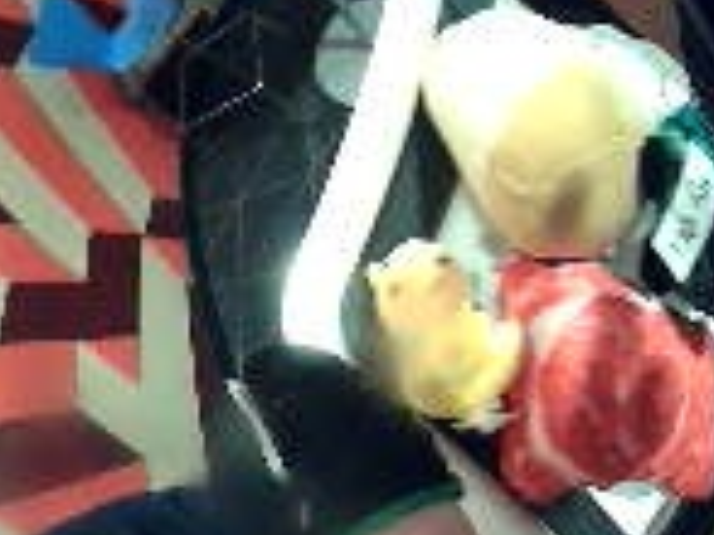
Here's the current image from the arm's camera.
From where the picture was taken, the spot at 51,51 is about 0.998 m away.
The spot at 337,245 sits 0.206 m from the camera.
From the camera's viewpoint, the closer of the spot at 7,221 and the spot at 70,12 is the spot at 7,221.
The range from the camera to the spot at 99,333 is 1.087 m.
Along the camera's viewing axis, the spot at 12,167 is 1.011 m out.
